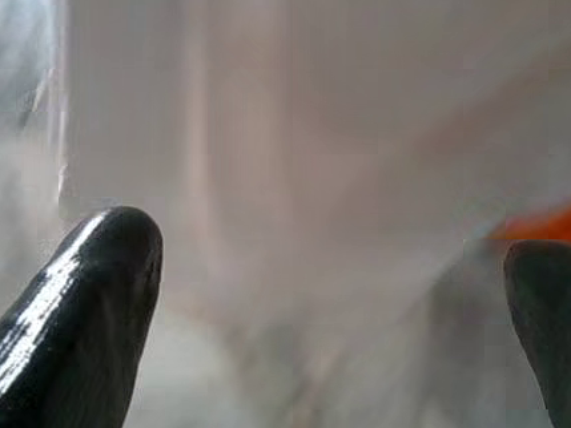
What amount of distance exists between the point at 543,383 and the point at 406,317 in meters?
0.689

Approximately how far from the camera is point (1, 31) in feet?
2.552

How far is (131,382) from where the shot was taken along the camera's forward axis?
89 mm

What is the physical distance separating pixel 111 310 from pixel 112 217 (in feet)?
0.074

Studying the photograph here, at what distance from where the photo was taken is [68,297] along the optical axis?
0.223 feet

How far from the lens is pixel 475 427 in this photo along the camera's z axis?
0.715 meters

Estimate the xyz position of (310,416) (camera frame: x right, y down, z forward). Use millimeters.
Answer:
(31, 246, 649)

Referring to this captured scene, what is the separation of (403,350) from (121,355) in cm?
69.5

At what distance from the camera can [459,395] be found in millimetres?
728

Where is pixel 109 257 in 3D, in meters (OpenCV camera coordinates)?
(-0.025, 0.006, 0.078)

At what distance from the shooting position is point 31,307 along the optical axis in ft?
0.218

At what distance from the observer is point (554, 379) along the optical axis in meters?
0.082

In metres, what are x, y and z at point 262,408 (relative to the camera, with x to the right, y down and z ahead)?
(-0.027, 0.232, 0.639)

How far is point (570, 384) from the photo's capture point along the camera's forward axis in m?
0.077

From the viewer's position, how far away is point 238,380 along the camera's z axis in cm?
64.5

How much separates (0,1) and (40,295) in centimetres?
88.4
